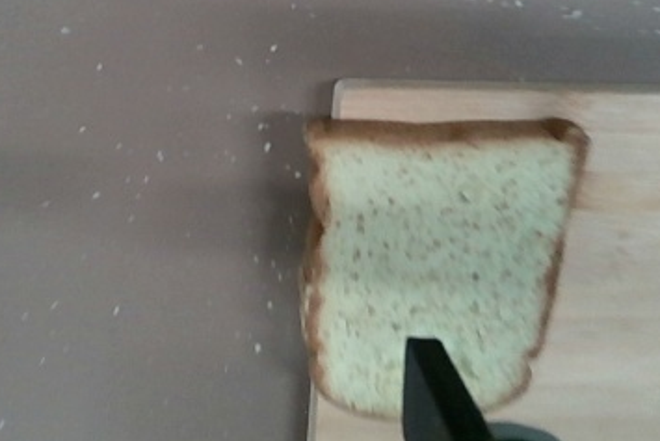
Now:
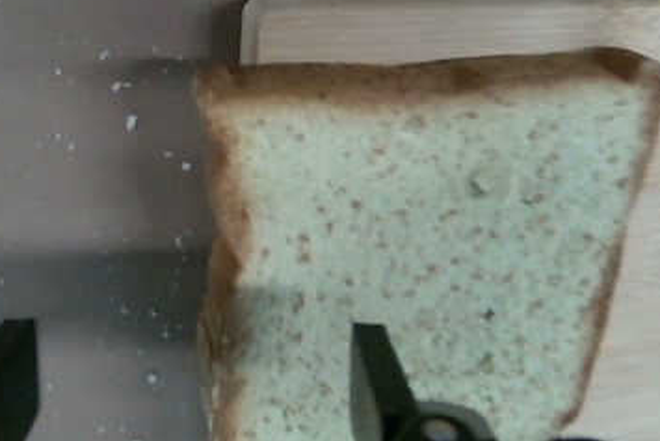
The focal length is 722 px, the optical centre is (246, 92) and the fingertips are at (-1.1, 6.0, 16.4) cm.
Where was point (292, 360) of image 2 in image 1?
[352, 290]
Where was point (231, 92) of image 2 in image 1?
[322, 134]
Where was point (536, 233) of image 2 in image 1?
[503, 227]
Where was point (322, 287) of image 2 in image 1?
[371, 248]
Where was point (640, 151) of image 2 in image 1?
[571, 183]
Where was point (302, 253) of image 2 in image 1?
[359, 226]
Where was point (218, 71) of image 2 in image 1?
[317, 122]
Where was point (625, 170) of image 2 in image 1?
[562, 194]
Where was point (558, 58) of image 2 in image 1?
[520, 123]
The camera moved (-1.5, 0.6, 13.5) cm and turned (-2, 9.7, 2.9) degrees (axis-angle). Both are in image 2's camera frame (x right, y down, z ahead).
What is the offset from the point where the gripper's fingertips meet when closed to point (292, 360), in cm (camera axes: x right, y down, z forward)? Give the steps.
Match in image 1: (352, 290)
Lens distortion: small
Without the rotation = (352, 290) rotated by (2, -9.7, -2.9) degrees = (238, 259)
Parallax in y = 259 - 360 = -101 px
Pixels from centre = 259 - 92 = 167 px
Depth = (focal length * move down - pixels from centre * move ahead) / parallax = (722 * 0.6 - 167 * 13.5) / (-101) = (433.2 - 2254.5) / (-101) = -1821.3 / (-101) = 18.0 cm
Right of the camera = (x - centre x) * depth / focal length = (292 - 246) * 18.0 / 722 = 1.1 cm
Down from the camera = (y - centre y) * depth / focal length = (360 - 92) * 18.0 / 722 = 6.7 cm
Offset = (right, down, depth) - fingertips = (1.1, 6.7, 18.0) - (-1.1, 6.0, 16.4) = (2.2, 0.7, 1.6) cm
If I closed now, would that point be between the fingertips? no
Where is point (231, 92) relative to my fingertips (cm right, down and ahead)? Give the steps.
Match in image 1: (322, 134)
Lens distortion: small
Without the rotation = (322, 134) rotated by (2, -9.7, -2.9) degrees = (201, 108)
Parallax in x = 201 - 231 = -30 px
Pixels from centre = 201 - 246 = -45 px
Depth = (focal length * move right - pixels from centre * move ahead) / parallax = (722 * (-1.5) - (-45) * 13.5) / (-30) = (-1083 - (-607.5)) / (-30) = -475.5 / (-30) = 15.8 cm
Right of the camera = (x - centre x) * depth / focal length = (231 - 246) * 15.8 / 722 = -0.3 cm
Down from the camera = (y - centre y) * depth / focal length = (92 - 92) * 15.8 / 722 = 0.0 cm
Offset = (right, down, depth) - fingertips = (-0.3, 0.0, 15.8) - (-1.1, 6.0, 16.4) = (0.8, -6.0, -0.6) cm
If I closed now, would that point be between the fingertips? no
